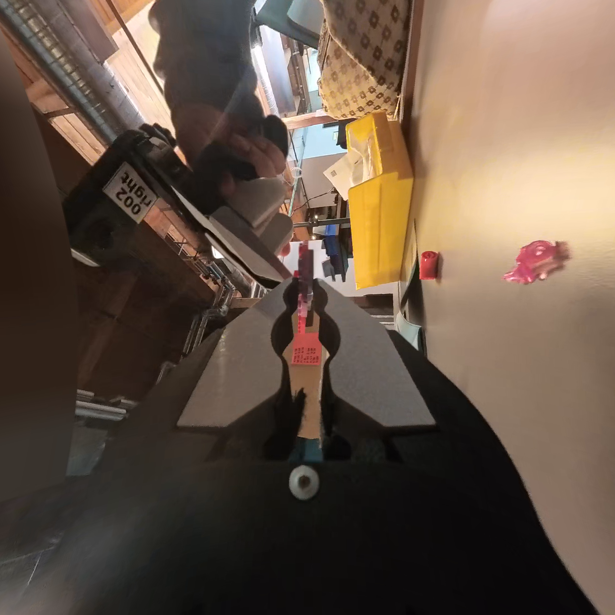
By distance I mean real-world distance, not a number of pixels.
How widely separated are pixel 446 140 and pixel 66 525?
3179 mm

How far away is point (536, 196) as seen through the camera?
103mm

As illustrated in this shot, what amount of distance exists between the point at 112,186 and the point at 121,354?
118.99 inches

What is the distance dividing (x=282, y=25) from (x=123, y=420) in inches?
117.44

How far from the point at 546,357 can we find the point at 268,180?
177mm

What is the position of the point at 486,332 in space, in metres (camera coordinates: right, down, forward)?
(0.103, 0.015, 0.148)

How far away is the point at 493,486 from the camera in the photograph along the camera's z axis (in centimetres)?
5.3

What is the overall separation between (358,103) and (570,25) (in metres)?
0.54

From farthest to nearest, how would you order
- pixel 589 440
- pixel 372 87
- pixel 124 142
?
pixel 372 87 > pixel 124 142 > pixel 589 440

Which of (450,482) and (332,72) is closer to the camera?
(450,482)

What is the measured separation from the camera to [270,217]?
0.17m

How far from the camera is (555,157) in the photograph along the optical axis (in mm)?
93

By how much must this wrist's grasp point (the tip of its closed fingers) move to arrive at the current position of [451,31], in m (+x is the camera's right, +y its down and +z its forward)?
(0.120, -0.214, 0.062)

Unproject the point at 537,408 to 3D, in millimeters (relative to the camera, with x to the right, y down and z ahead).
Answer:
(91, 40, 102)

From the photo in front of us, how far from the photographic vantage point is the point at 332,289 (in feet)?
0.39

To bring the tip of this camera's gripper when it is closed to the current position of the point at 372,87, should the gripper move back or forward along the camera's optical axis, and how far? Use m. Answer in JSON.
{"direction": "forward", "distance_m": 0.318}

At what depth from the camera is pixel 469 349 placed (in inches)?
6.81

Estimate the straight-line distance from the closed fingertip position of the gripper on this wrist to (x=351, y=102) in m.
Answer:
0.56

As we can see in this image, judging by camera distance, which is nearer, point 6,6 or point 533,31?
point 533,31

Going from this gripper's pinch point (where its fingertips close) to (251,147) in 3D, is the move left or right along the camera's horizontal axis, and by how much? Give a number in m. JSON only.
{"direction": "left", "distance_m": 0.043}

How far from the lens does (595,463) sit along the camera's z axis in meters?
0.08

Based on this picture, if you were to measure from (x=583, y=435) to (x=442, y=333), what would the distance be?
166 mm

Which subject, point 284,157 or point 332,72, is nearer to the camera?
point 284,157

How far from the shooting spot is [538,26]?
0.10 meters

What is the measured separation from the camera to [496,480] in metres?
0.05

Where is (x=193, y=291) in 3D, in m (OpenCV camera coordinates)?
(-1.465, -0.209, 3.328)

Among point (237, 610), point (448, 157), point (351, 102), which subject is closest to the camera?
point (237, 610)
